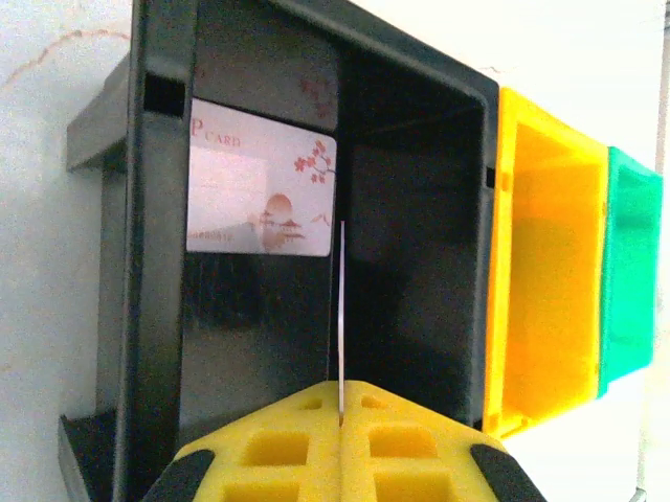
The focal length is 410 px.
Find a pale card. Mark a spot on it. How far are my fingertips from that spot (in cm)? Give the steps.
Where the fingertips would meet: pixel (342, 403), depth ≈ 9.4 cm
Pale card: pixel (262, 178), depth ≈ 16.4 cm
Ahead = object depth - fingertip depth = 16.4 - 9.4 = 7.0 cm
Right of the fingertips ≈ -3.1 cm
Down from the fingertips ≈ -6.4 cm
Total distance = √(ahead² + right² + down²) = √(7.0² + (-3.1)² + (-6.4)²) = 10.0 cm
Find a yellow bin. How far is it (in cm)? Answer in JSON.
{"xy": [544, 261], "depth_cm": 23.4}
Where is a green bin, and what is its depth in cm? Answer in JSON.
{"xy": [633, 272], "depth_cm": 29.3}
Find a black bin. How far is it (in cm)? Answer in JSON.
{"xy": [157, 272], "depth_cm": 7.4}
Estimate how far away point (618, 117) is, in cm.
46.8
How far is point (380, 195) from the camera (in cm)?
17.3
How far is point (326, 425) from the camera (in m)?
0.07
